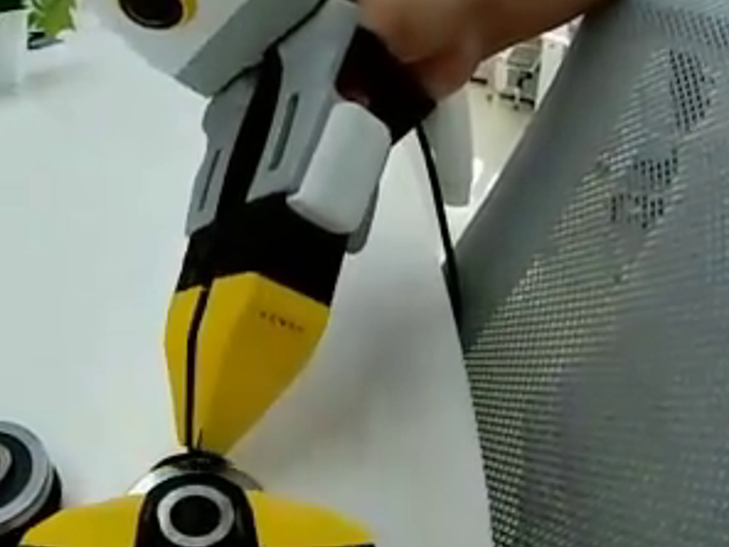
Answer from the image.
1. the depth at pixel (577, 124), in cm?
Maybe 23.4 cm.
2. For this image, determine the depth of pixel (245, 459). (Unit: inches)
That's 6.2 in.
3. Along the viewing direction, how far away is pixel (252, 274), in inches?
Depth: 4.8 in.
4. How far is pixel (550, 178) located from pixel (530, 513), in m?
Best guess: 0.151 m.
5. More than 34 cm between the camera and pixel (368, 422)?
no
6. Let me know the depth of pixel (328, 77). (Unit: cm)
The camera is 13.2 cm from pixel (328, 77).
